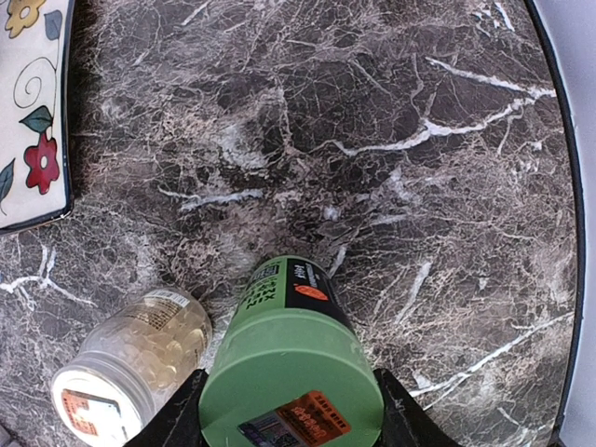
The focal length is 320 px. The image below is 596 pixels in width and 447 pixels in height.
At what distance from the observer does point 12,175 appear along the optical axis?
161 millimetres

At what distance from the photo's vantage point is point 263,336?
0.079 metres

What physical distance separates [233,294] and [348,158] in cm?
10.1

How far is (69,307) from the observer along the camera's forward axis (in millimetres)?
177

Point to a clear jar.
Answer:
[141, 349]

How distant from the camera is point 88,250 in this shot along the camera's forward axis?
17.5 centimetres

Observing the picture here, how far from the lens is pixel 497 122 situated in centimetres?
17.2

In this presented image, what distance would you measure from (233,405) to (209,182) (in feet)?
0.417

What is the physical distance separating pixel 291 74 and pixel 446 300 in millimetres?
165

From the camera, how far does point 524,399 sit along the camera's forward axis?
7.29 inches

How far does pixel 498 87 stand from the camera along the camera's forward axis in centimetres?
17.0

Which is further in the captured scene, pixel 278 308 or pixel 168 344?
pixel 168 344

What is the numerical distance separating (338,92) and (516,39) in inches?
6.07

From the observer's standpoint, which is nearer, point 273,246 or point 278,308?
point 278,308

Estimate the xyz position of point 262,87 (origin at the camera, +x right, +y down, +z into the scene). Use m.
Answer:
(-0.015, -0.078, 0.170)

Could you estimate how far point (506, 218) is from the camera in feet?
0.577

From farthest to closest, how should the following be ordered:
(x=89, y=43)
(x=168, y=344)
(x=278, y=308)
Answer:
(x=89, y=43), (x=168, y=344), (x=278, y=308)

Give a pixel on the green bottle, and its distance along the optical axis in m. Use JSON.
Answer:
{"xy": [280, 308], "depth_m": 0.097}

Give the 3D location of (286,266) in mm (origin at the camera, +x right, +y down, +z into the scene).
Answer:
(-1, 20, 150)
